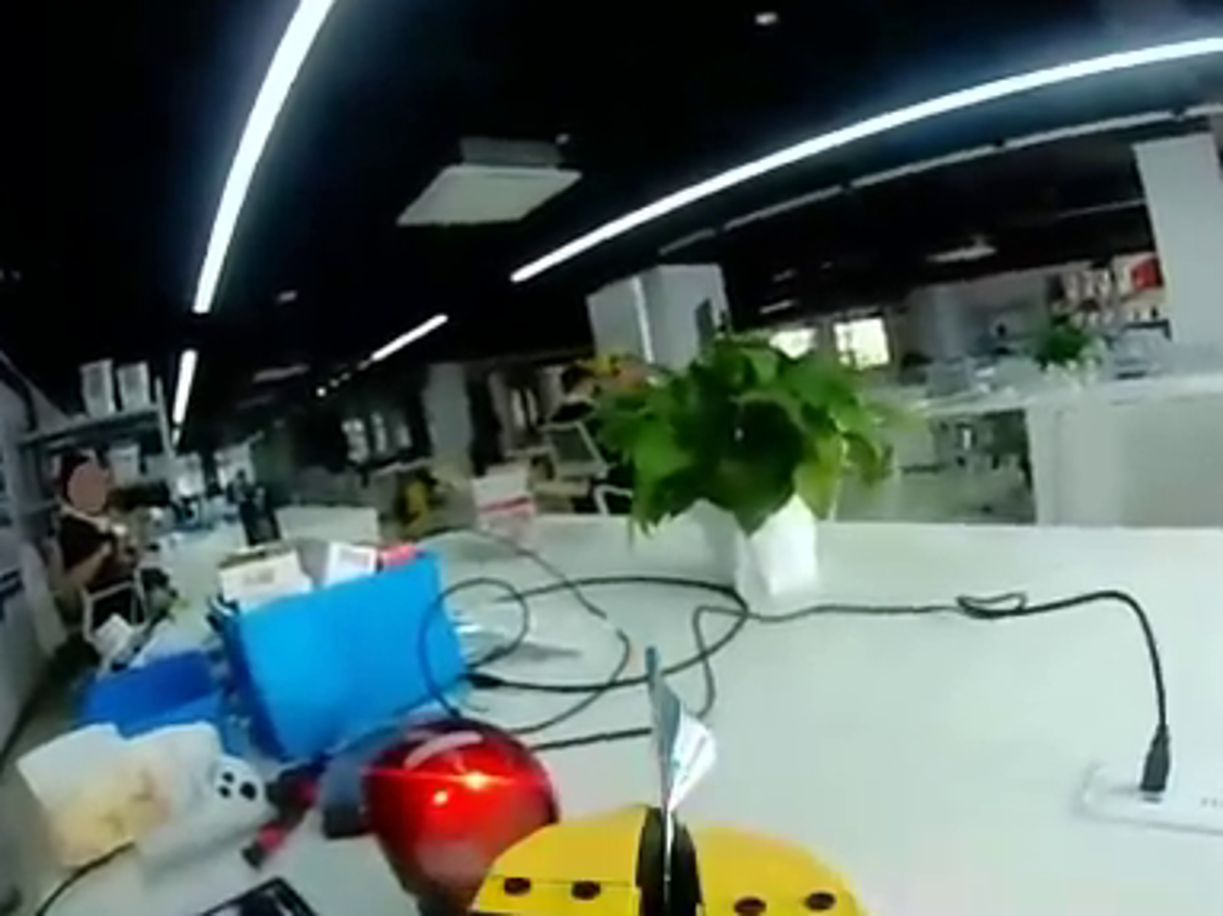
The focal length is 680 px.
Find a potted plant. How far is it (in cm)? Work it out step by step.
Position in the image: (742, 454)
Opposite edges: (645, 379), (831, 503)
Span in pixels = sqrt((831 - 645)**2 + (503 - 379)**2) = 224 px
True span ~ 25.5 cm
Distance = focal length * true span / span in pixels = 680 * 25.5 / 224 = 77.4 cm
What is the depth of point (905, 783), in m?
0.391
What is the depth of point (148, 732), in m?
0.431
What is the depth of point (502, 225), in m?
4.644
